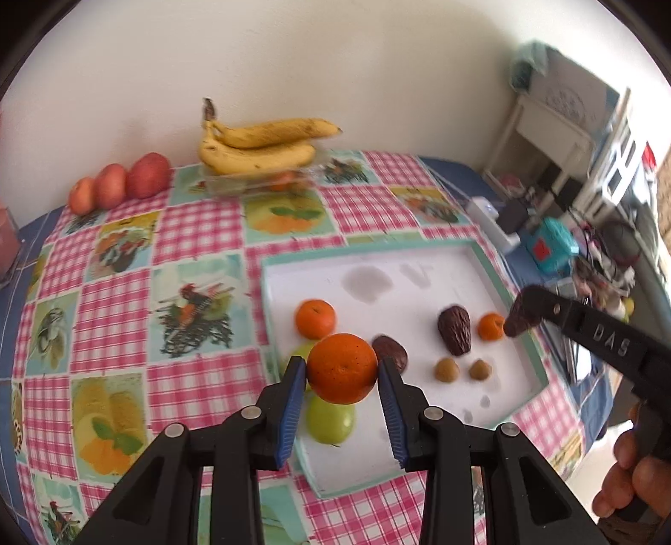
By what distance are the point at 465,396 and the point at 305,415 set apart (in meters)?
0.165

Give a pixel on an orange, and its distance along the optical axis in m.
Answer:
[342,367], 0.106 m

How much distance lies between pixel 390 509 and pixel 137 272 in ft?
1.211

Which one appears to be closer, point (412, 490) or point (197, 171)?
point (412, 490)

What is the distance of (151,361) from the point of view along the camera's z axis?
7.90 inches

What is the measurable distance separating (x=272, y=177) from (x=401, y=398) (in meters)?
0.320

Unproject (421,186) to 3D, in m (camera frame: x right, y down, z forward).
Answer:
(0.162, -0.165, 0.460)

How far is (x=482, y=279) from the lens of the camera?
325 millimetres

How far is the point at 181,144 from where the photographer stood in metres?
0.376

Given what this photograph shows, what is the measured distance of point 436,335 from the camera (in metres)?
0.265

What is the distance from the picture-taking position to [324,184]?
1.356ft

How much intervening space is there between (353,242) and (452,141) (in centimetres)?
44.6

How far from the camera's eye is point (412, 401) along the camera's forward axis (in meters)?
0.077

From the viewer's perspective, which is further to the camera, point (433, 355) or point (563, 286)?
point (563, 286)

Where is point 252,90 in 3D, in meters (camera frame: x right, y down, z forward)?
(-0.141, -0.315, 0.351)

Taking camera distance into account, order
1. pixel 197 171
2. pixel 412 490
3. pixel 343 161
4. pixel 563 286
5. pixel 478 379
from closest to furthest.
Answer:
pixel 412 490 < pixel 478 379 < pixel 563 286 < pixel 197 171 < pixel 343 161

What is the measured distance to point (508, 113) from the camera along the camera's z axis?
1.564ft

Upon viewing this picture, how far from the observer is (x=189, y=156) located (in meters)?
0.399
